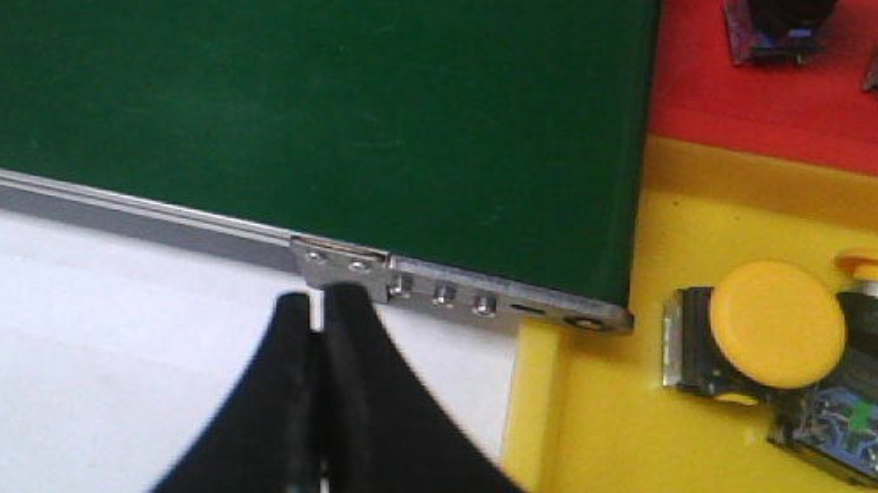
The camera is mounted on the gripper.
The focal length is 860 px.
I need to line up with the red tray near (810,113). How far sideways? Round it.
right 20 cm
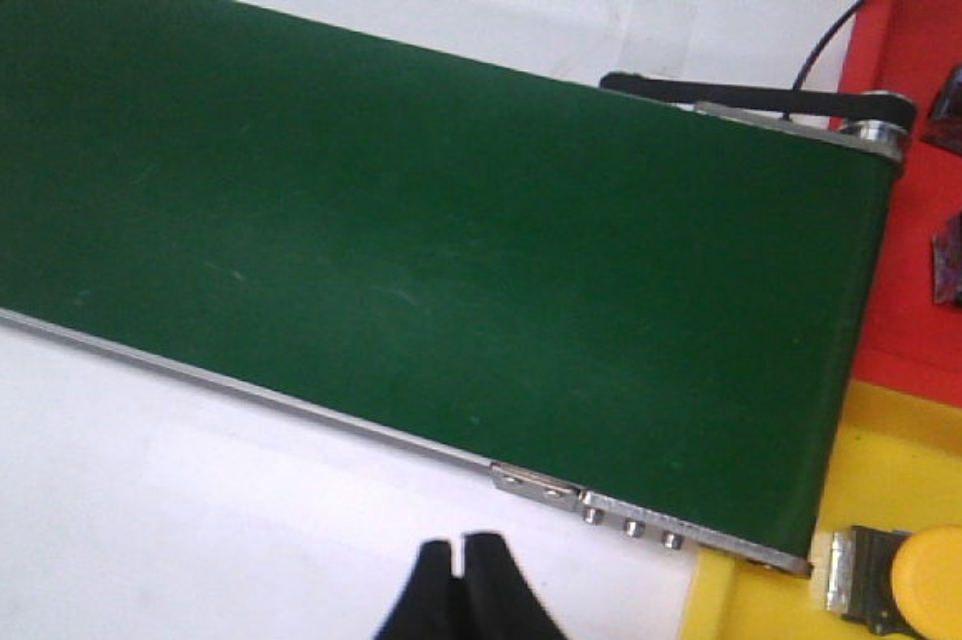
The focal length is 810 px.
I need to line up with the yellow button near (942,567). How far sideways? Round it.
right 15 cm
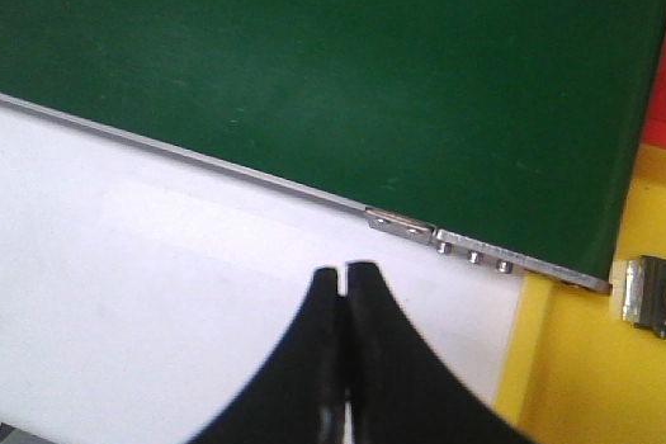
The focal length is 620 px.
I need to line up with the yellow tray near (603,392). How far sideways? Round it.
right 13 cm
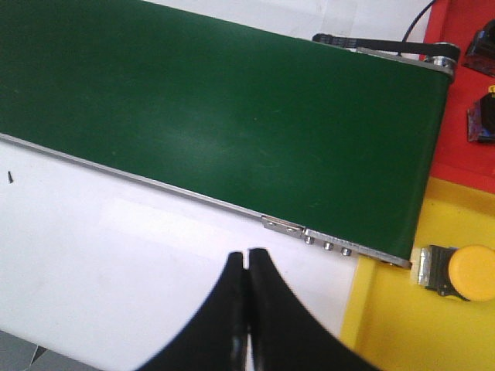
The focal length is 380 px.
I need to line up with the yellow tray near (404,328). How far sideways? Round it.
right 13 cm
